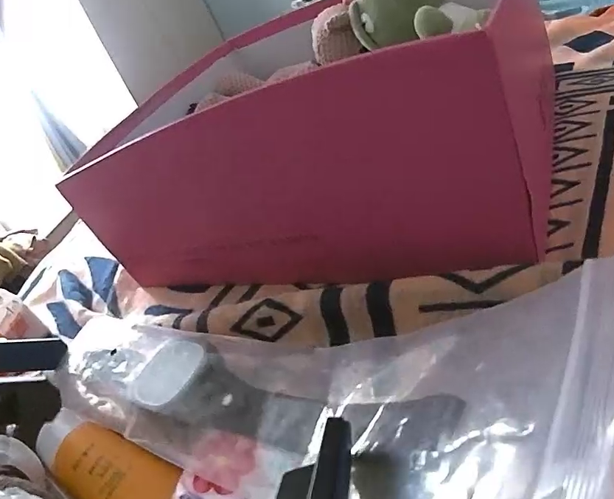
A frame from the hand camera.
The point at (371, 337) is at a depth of 19.1 centimetres.
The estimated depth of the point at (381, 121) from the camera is 15.4 centimetres.
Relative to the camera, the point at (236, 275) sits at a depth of 27.2 centimetres.
